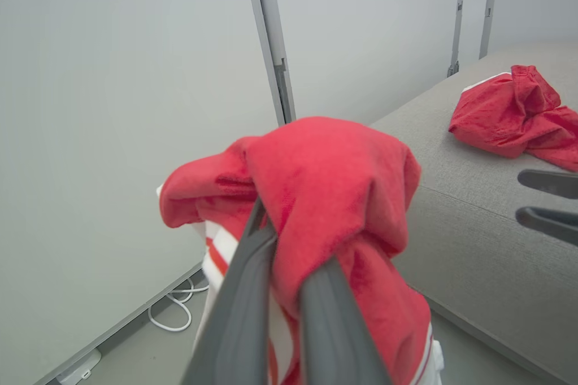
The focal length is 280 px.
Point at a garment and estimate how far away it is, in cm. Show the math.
Position in the image: (512, 120)
Endpoints: (519, 154), (537, 71)
Apparent span = sqrt((537 - 519)^2 + (154 - 71)^2) = 85 px
True span ≈ 12.4 cm
Distance from the camera = focal length * true span / apparent span = 280 * 12.4 / 85 = 40.8 cm
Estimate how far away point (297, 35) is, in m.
0.764
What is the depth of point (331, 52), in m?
0.866
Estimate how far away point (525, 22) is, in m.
1.118
